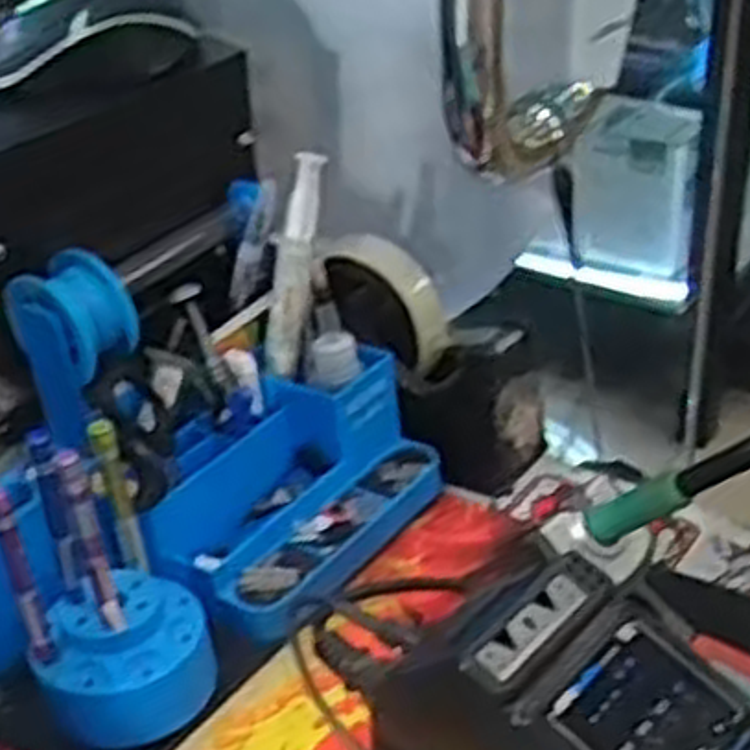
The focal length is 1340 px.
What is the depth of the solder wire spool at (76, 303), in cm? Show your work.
Endpoints: (50, 260), (133, 352)
Physical span: about 5.5 cm
Apparent span = sqrt((133 - 50)^2 + (352 - 260)^2) = 124 px
Distance = focal length * physical span / apparent span = 1340 * 5.5 / 124 = 59.4 cm
